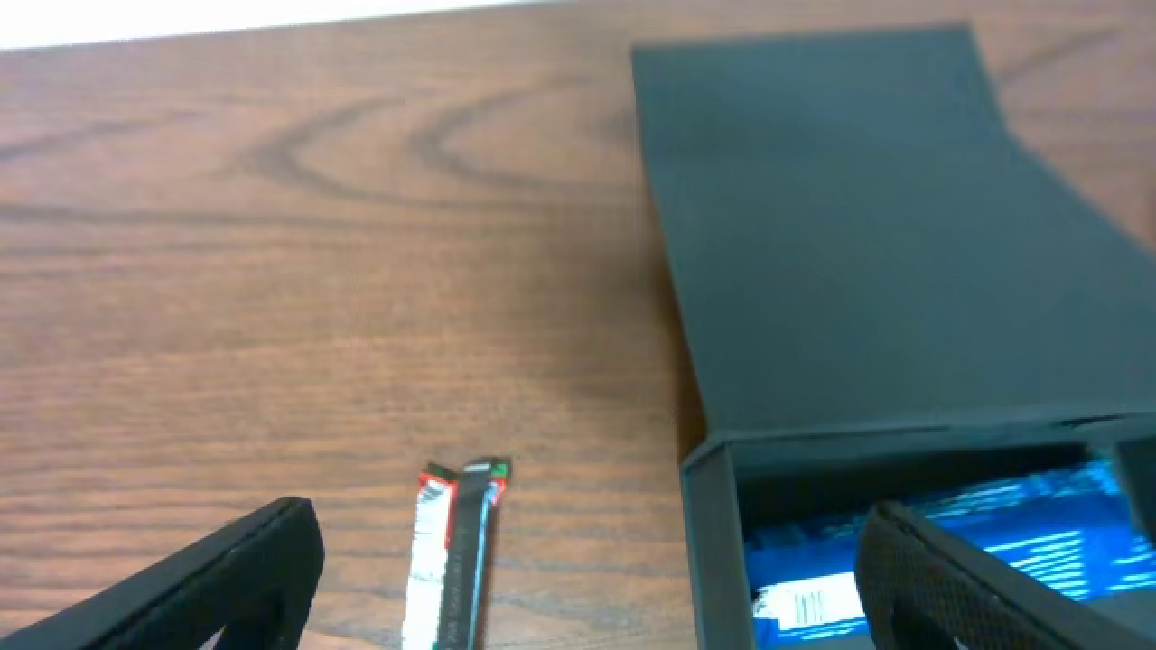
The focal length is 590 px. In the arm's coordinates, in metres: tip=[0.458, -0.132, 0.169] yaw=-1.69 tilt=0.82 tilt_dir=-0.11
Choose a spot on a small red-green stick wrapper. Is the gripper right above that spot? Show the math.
Small red-green stick wrapper: pixel (457, 560)
Where the gripper would land: (581, 541)
Gap right in the image ≈ -0.050 m
Gap up in the image ≈ -0.007 m
Image right, in the arm's axes = (cos(yaw), sin(yaw)) = (cos(-1.69), sin(-1.69)) = (-0.119, -0.993)
Image up, in the arm's axes = (-sin(yaw), cos(yaw)) = (0.993, -0.119)
Move = gap right × image right + gap up × image up = -0.050 × (-0.119, -0.993) + (-0.007) × (0.993, -0.119) = (-0.001, 0.050) m
Target = tip + move = (0.458, -0.132) + (-0.001, 0.050) = (0.457, -0.082) m
Distance to move = √((-0.001)² + 0.050²) = 0.050 m
Lined up (within 0.02 m)? 0.050 ≥ 0.02, so no
